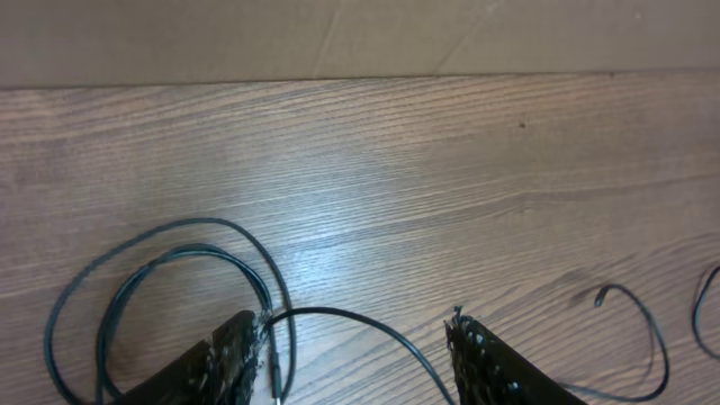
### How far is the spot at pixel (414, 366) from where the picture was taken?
14.1 inches

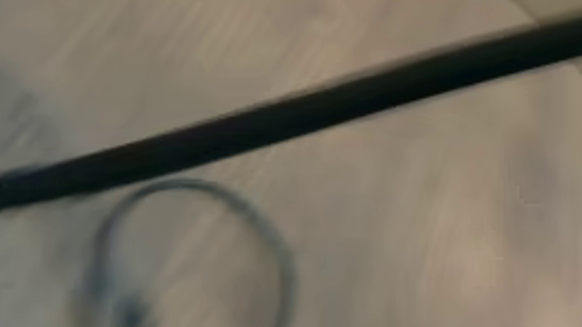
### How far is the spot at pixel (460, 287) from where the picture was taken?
23.1 inches

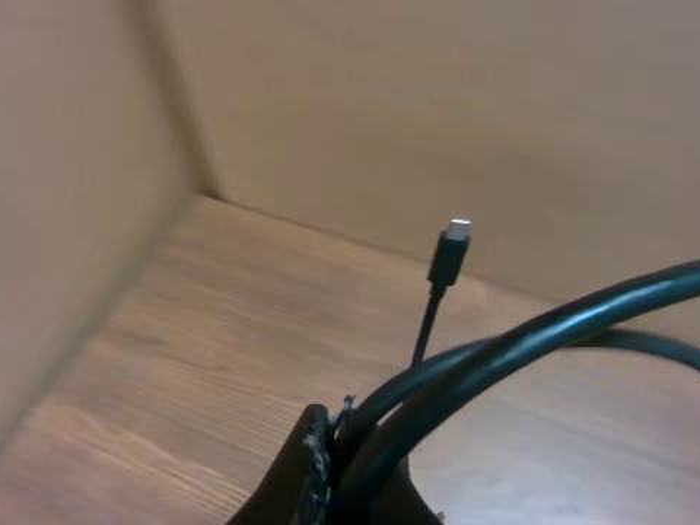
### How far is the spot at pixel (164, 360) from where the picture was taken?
25.4 inches

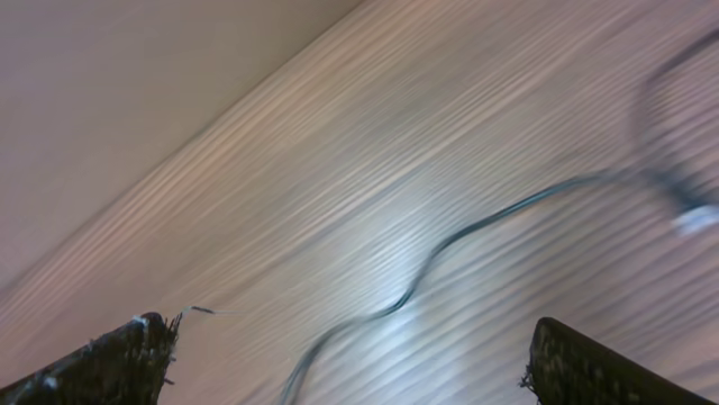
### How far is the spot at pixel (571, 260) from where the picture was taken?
10.6 inches

